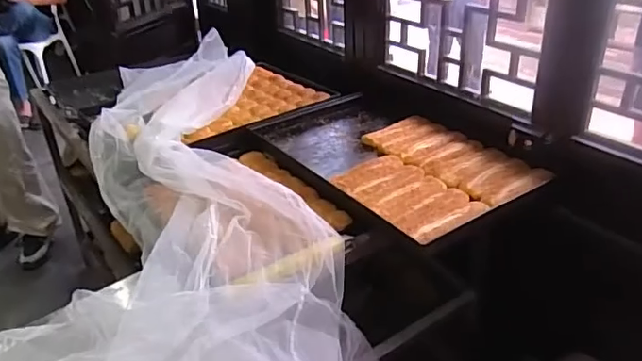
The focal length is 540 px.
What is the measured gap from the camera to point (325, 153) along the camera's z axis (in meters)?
1.29

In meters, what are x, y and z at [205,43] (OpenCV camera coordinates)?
(-0.371, -0.440, 1.743)

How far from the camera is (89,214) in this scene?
1.88 meters

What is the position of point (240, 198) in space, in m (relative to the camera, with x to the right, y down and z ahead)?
(-0.153, 0.034, 1.028)

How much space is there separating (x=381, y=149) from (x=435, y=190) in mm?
231

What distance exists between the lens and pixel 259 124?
1395mm

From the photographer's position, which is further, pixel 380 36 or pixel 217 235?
pixel 380 36

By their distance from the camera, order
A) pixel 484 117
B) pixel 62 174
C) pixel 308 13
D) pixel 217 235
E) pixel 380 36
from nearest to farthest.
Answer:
pixel 217 235 < pixel 484 117 < pixel 380 36 < pixel 308 13 < pixel 62 174

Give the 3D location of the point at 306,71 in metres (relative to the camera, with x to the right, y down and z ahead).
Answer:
(-0.049, -0.373, 1.839)

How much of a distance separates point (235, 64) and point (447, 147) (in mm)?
758

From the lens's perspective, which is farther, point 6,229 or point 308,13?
point 6,229

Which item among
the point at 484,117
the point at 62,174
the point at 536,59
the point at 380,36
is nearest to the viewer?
the point at 536,59

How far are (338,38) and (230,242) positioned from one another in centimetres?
92.4

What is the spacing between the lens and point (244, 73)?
65.19 inches

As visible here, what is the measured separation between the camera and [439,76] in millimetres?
1353

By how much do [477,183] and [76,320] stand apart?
0.76 metres

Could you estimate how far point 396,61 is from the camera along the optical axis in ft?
4.75

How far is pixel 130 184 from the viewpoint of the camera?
3.863 feet

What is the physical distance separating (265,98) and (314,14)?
370 millimetres

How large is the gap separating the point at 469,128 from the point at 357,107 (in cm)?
31.9

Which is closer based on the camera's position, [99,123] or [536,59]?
[536,59]

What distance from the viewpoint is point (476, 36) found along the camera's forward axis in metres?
1.23

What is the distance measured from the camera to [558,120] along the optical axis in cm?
109.5
